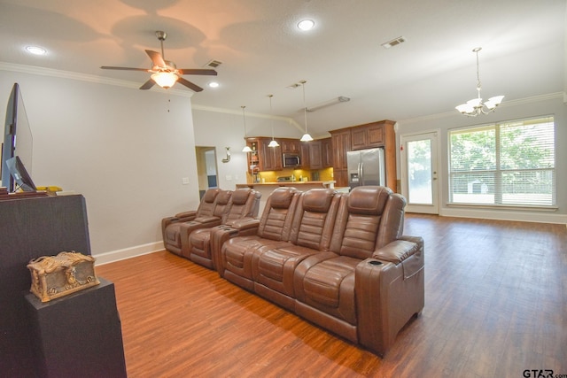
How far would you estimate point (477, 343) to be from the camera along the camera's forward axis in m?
1.83

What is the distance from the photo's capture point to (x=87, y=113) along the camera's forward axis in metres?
3.95

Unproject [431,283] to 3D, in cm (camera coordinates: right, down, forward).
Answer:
(163, 104, 280)

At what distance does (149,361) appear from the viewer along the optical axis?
1843 mm

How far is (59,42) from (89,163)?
1.71m

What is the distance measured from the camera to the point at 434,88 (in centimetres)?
532

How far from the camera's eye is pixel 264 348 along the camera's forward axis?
1911mm

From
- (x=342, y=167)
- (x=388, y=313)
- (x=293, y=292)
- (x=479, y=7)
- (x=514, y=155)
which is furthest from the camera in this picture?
(x=342, y=167)

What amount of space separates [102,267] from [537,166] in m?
8.14

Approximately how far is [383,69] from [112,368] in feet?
16.2

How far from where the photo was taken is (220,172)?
6.32 m

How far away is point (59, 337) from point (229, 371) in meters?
1.10

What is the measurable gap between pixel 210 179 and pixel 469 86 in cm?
656

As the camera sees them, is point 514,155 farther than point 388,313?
Yes

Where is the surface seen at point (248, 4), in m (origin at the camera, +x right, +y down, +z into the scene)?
(-0.34, -1.81, 2.50)

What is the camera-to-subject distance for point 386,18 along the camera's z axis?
9.30ft

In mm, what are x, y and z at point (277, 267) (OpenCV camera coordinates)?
(-53, 730, 2354)

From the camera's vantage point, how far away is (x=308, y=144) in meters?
8.31

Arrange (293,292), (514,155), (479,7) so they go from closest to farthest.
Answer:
(293,292) → (479,7) → (514,155)

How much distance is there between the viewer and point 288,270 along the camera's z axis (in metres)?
2.25

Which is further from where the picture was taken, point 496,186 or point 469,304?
point 496,186

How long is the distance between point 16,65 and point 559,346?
6327 mm

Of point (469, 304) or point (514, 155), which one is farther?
point (514, 155)
